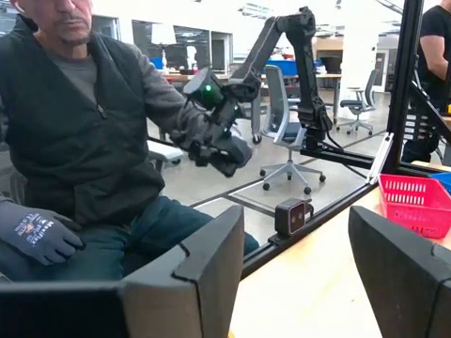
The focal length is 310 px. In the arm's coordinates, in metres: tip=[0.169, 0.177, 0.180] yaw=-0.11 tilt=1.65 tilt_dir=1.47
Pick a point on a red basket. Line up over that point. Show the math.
Red basket: at (416, 216)
Where the gripper would land: below the picture
Gap right in the picture ≈ 0.224 m
Gap up in the picture ≈ 0.349 m
Picture right, in the arm's axes = (cos(yaw), sin(yaw)) = (cos(-0.11), sin(-0.11)) = (0.994, -0.110)
Picture up, in the arm's axes = (-sin(yaw), cos(yaw)) = (0.110, 0.994)
Move = gap right * picture right + gap up * picture up = 0.224 * (0.994, -0.110) + 0.349 * (0.110, 0.994) = (0.261, 0.322) m
New position = tip + move = (0.169, 0.177) + (0.261, 0.322) = (0.430, 0.499) m
Distance to move = sqrt(0.261^2 + 0.322^2) = 0.414 m
Lined up already (within 0.02 m)? 0.414 >= 0.02, so no
